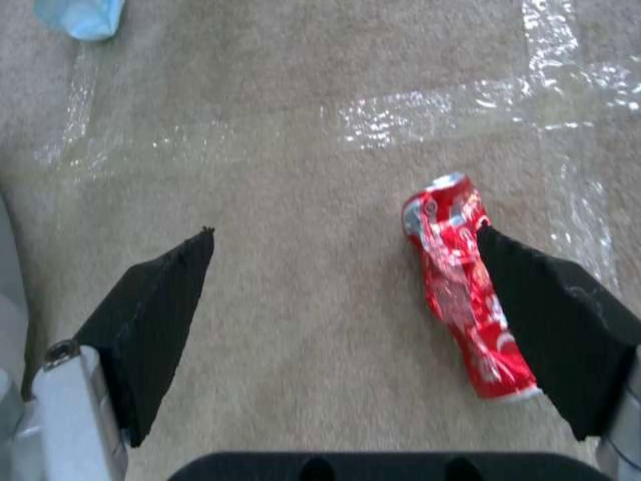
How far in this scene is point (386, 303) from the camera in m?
0.294

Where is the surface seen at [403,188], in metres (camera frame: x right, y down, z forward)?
(0.079, -0.038, 0.311)

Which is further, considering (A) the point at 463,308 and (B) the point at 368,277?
(B) the point at 368,277

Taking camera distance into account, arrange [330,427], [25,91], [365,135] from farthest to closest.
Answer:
[25,91] > [365,135] > [330,427]

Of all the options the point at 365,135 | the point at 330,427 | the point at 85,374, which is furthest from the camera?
the point at 365,135

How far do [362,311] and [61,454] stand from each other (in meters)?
0.255

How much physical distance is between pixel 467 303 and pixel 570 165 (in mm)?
141

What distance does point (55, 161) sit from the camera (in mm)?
422

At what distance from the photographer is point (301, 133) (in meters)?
0.348

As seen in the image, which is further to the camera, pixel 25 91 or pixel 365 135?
pixel 25 91

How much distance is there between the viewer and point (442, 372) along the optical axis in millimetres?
273

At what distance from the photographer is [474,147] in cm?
30.1

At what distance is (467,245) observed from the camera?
25.0 centimetres

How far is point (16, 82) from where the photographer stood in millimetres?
467

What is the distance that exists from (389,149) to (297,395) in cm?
19.6

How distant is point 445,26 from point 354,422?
302 millimetres

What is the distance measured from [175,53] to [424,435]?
1.395 ft

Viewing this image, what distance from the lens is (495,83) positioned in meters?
0.307

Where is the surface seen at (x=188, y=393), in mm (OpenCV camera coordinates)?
(-130, 112, 320)

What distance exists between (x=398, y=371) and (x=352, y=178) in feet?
0.469

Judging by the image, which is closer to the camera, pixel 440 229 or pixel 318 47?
pixel 440 229

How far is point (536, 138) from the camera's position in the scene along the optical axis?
0.948ft

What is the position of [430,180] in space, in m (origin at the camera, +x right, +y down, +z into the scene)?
(0.103, -0.043, 0.306)
